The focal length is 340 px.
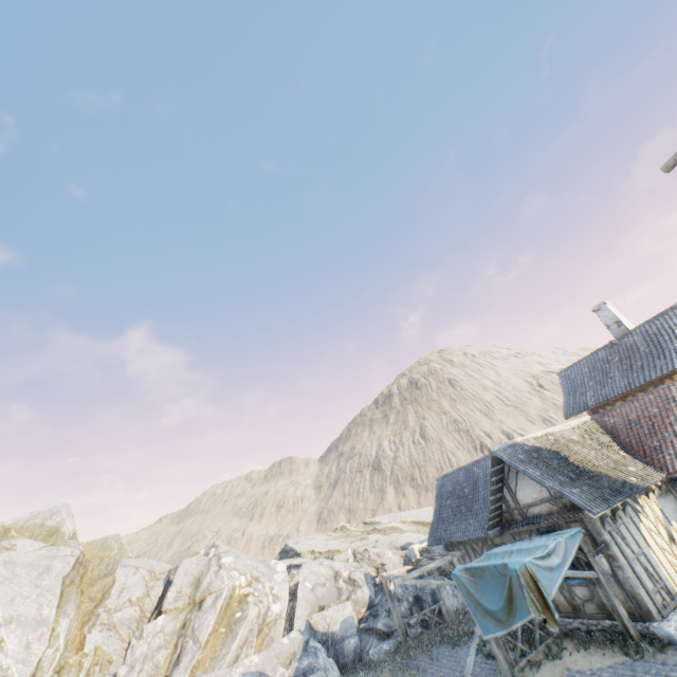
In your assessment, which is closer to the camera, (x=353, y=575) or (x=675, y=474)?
(x=675, y=474)

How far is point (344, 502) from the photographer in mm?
79375

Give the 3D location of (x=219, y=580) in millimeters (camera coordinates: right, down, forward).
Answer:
(-6603, 13411, 18781)

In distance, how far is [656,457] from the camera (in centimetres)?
1386

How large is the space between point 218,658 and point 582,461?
1810 centimetres

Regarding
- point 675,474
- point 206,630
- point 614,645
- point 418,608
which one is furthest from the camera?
point 418,608

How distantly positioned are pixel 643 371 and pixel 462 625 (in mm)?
15896

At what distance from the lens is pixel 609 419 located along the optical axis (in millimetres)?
16547

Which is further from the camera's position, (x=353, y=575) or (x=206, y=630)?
(x=353, y=575)

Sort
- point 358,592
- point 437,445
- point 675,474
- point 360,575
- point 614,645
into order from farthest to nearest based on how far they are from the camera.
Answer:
point 437,445 > point 360,575 > point 358,592 > point 675,474 > point 614,645

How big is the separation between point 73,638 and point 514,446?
22.1 m

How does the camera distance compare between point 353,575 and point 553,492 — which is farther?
point 353,575

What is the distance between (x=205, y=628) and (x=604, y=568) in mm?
17158

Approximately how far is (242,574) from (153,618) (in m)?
4.88

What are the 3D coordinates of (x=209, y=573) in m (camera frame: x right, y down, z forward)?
(-7.41, 13.57, 19.52)

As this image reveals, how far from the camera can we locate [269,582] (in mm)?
19750

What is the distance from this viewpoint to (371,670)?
1520 cm

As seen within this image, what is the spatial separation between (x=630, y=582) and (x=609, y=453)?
18.1 ft

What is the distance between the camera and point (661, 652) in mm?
9312

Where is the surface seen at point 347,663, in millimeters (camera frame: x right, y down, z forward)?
(442, 15976, 16625)

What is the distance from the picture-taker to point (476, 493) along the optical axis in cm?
1725

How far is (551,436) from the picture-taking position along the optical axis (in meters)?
15.5

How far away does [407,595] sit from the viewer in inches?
768
